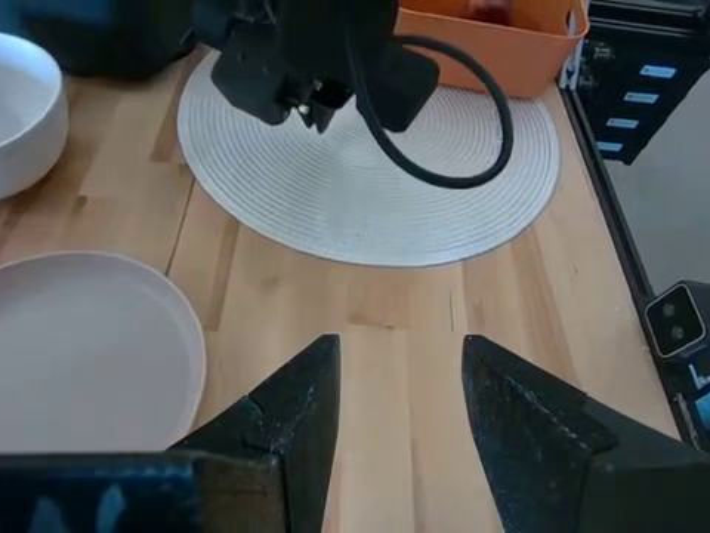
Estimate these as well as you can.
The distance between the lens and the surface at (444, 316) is 36 cm.
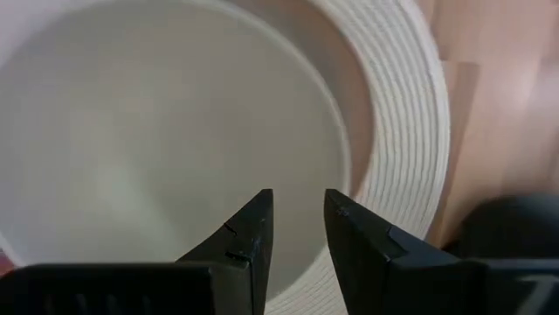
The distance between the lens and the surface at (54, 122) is 17 cm.
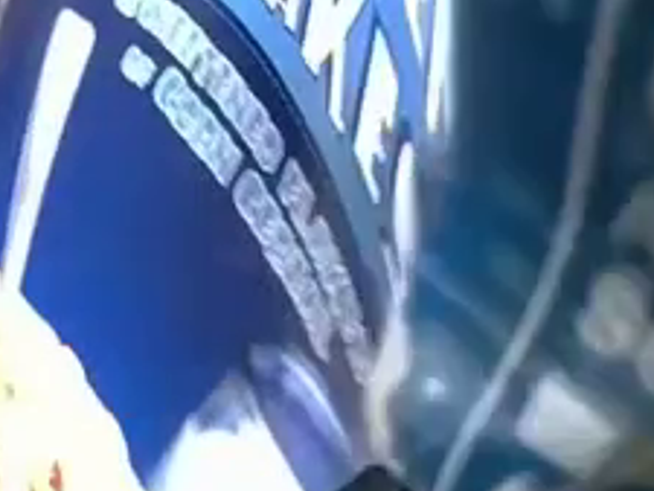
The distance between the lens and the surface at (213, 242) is 13 cm.
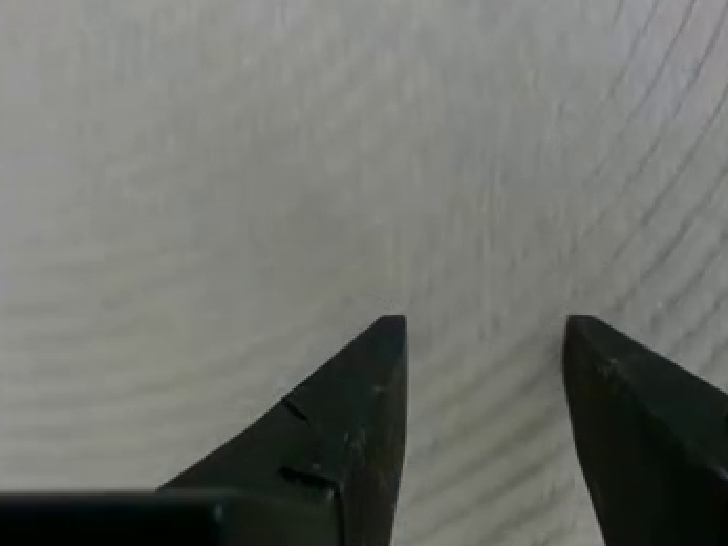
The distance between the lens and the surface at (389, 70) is 11 cm.
